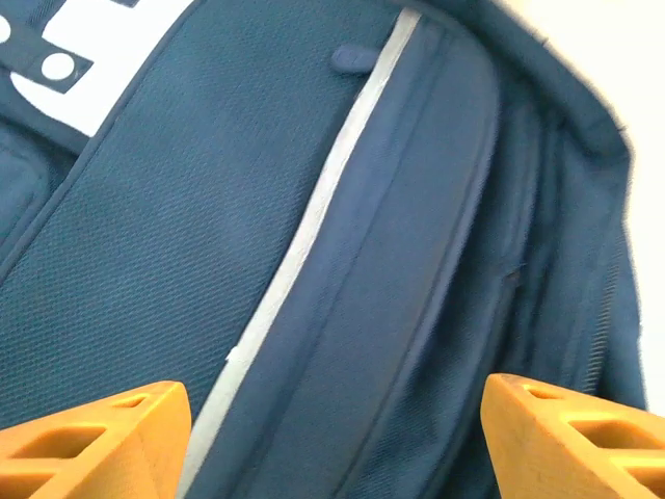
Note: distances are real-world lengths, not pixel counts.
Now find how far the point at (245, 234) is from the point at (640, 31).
27.2 cm
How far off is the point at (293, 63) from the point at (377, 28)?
4.4 cm
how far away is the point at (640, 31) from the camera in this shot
24.6 cm
